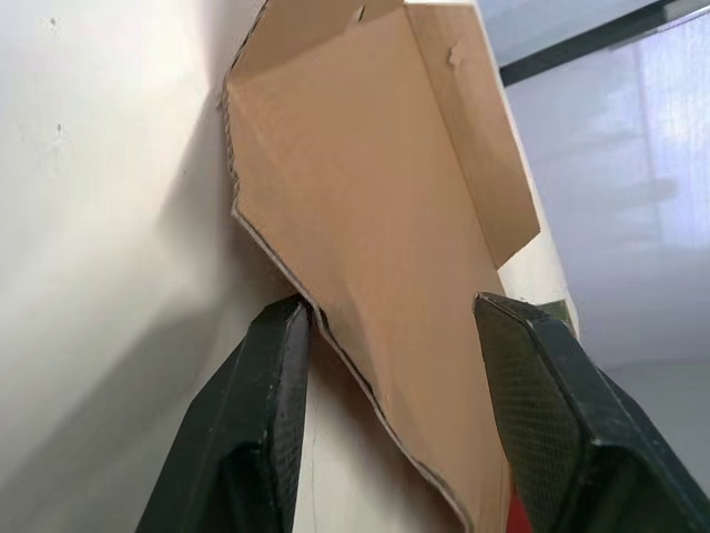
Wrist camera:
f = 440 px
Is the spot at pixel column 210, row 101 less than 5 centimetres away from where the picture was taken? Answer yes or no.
No.
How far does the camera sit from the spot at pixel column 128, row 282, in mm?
81 millimetres from the camera.
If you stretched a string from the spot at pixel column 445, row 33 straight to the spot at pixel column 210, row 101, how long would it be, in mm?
Looks like 238 millimetres.
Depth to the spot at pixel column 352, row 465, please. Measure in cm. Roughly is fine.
The spot at pixel column 352, row 465 sits about 12 centimetres away.
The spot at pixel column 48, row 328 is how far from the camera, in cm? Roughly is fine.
Maybe 7 centimetres.
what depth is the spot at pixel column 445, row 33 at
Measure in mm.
Approximately 288 millimetres.
